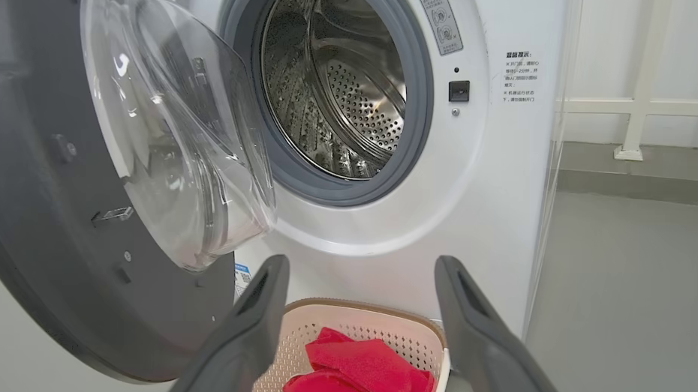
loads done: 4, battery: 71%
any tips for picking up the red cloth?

Pinch a raised fold from above and lift it slowly so it doesn't snag on the basket.

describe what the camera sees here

A white front-loading washing machine stands with its door open, with a basket holding red cloth in front of it and two gripper fingers in the foreground.

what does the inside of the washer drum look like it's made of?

It looks like shiny perforated metal, probably stainless steel.

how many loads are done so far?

4 loads

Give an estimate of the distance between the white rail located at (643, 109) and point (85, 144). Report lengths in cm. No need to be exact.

118

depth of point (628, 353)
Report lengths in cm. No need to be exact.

57

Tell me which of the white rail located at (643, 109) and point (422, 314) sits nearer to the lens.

point (422, 314)

